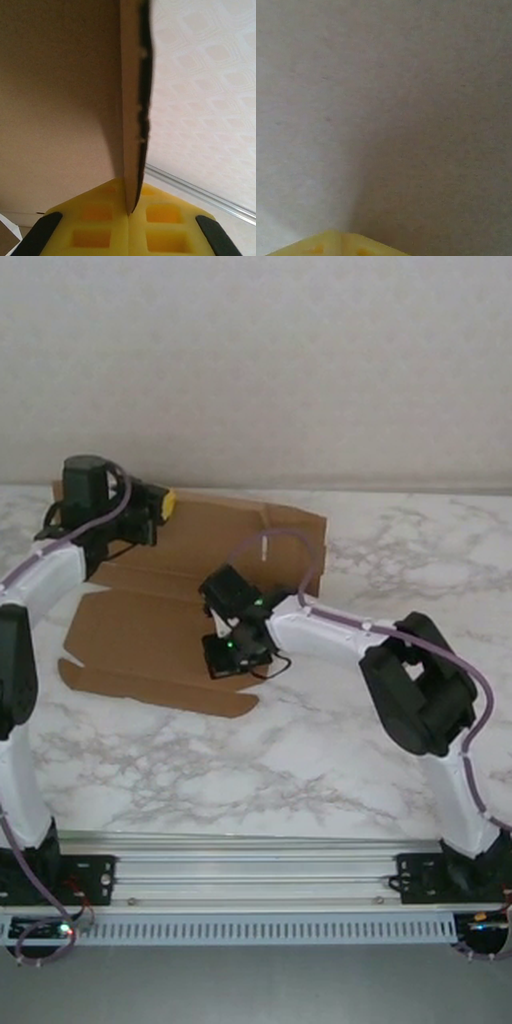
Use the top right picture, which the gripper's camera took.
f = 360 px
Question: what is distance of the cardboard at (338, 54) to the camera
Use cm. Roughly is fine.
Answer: 10

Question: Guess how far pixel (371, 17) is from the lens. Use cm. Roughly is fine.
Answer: 10

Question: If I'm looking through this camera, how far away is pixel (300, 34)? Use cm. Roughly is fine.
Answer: 10

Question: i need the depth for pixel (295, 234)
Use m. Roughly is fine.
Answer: 0.12

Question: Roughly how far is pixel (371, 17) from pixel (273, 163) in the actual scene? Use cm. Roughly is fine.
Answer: 5

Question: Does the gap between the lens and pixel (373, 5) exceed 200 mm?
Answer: No.

